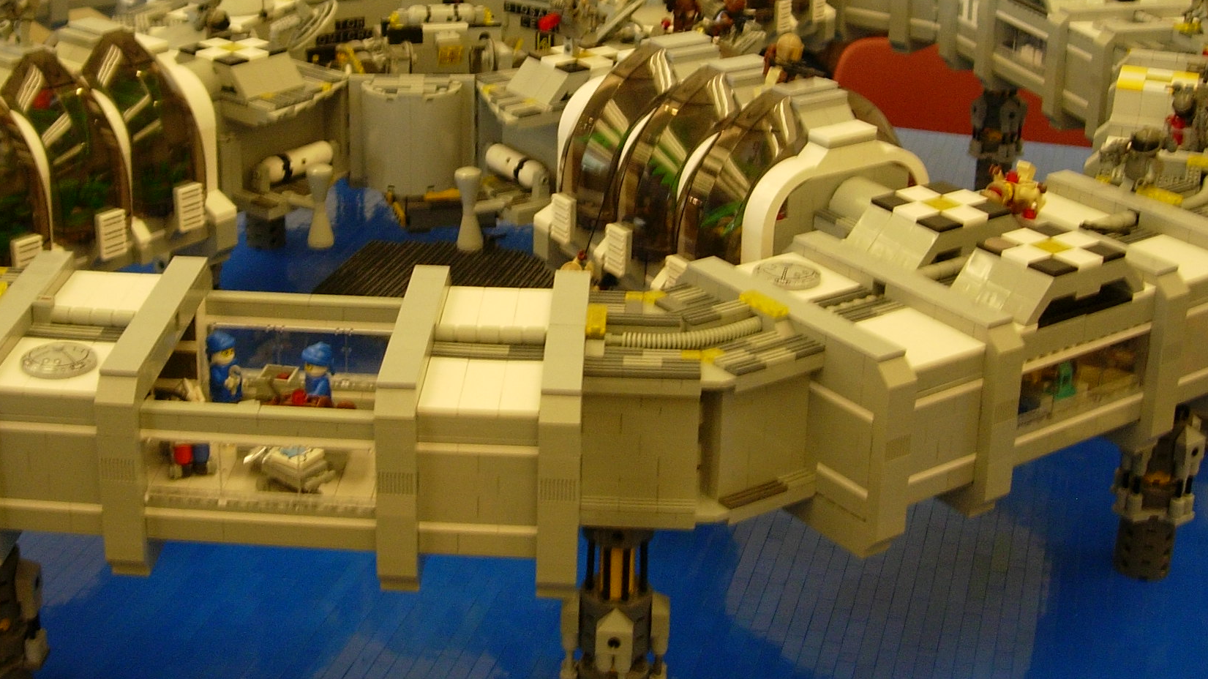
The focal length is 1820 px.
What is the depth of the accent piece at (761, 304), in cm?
79.9
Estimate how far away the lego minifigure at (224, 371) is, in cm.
81.5
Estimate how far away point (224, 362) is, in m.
0.81
